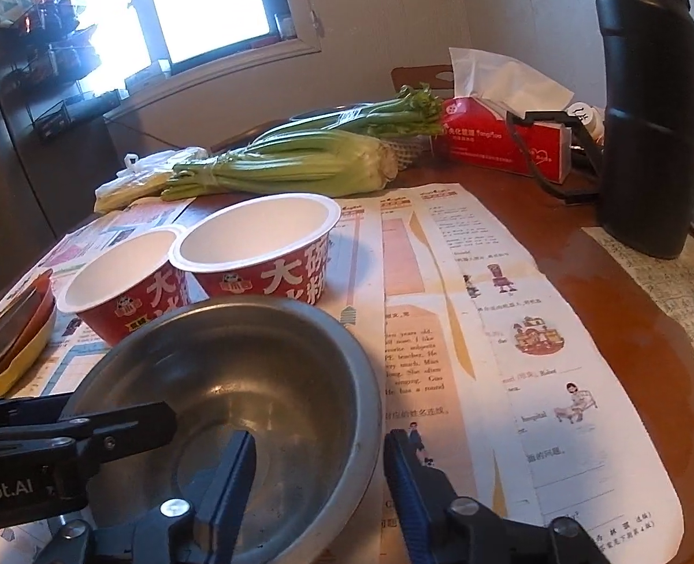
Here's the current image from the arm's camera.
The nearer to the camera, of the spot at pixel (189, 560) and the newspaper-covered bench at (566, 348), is the spot at pixel (189, 560).
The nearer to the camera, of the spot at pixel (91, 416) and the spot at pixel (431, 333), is the spot at pixel (91, 416).
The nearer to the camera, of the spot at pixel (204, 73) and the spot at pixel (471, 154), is the spot at pixel (471, 154).
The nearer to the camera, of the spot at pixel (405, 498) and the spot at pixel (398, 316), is the spot at pixel (405, 498).
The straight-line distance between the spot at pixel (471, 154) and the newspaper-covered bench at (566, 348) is 0.32 m.
